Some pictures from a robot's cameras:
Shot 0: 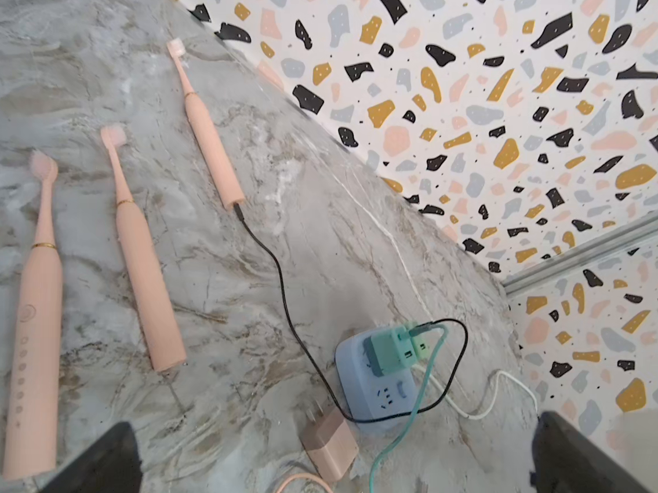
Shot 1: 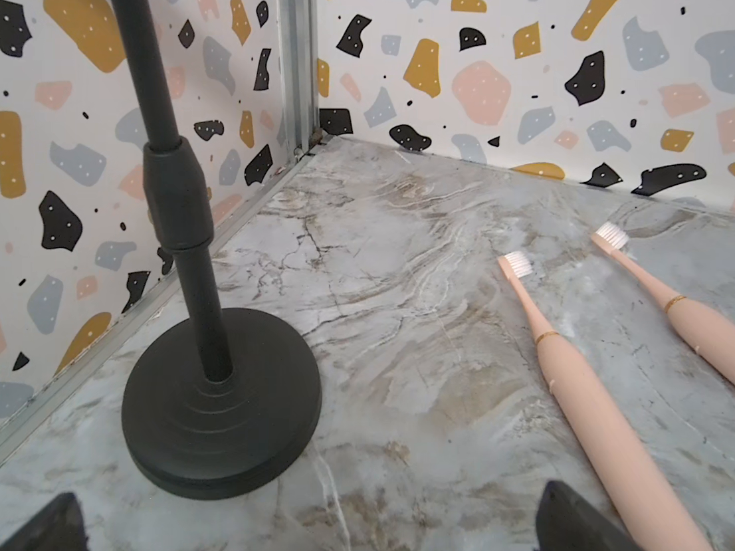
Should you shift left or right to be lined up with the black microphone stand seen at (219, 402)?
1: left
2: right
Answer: 1
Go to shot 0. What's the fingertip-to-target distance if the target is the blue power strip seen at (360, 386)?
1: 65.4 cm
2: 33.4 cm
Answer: 2
